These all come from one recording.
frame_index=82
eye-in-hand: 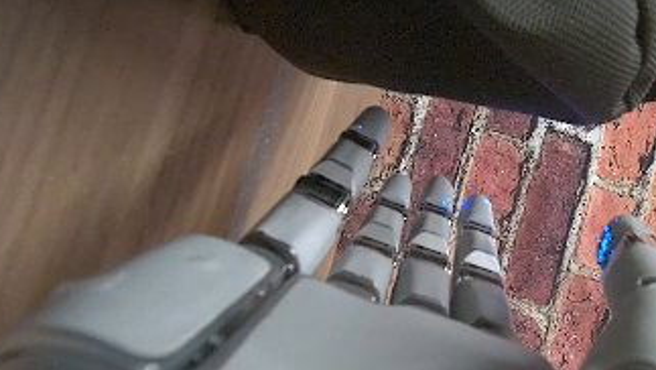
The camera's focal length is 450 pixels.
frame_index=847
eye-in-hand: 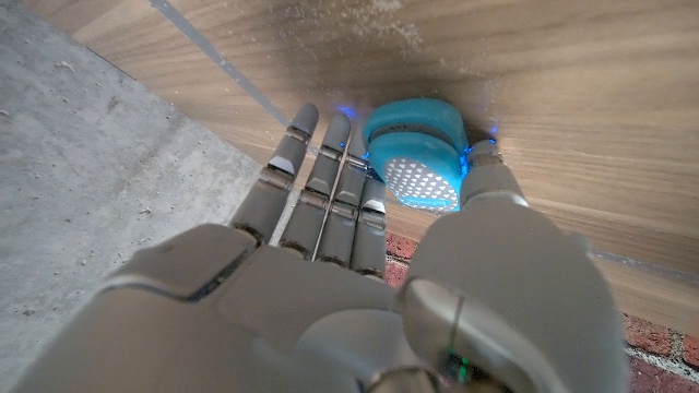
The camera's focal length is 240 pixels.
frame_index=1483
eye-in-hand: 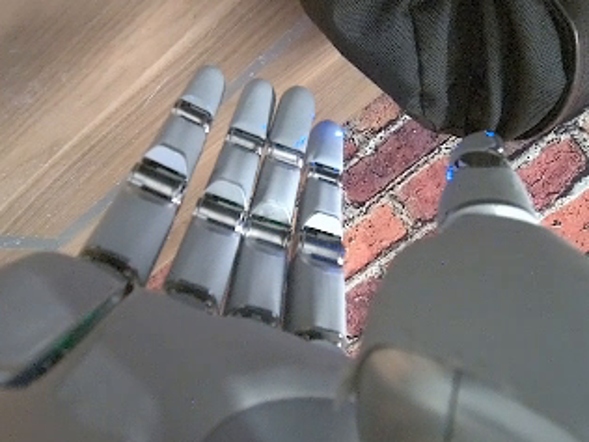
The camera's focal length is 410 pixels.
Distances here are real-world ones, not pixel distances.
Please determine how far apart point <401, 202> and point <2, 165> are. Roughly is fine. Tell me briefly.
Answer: It comes to 47 centimeters.
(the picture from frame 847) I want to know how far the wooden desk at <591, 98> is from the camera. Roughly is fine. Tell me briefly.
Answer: It's roughly 9 centimeters from the lens.
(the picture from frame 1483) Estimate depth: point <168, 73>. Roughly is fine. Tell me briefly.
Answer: 32 centimeters or so.
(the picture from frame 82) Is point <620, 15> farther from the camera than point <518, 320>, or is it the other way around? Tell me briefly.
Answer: It would be point <518, 320>.
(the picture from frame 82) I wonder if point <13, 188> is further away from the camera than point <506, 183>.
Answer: no
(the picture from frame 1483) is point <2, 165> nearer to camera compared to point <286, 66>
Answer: yes
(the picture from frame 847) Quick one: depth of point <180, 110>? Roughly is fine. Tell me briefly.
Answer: 34 centimeters from the camera.
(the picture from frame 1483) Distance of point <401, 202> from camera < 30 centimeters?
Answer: no
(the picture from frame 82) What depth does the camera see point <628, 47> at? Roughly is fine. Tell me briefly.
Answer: That's 9 centimeters.
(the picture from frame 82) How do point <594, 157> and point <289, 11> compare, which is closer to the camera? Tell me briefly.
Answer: The closer one is point <289, 11>.
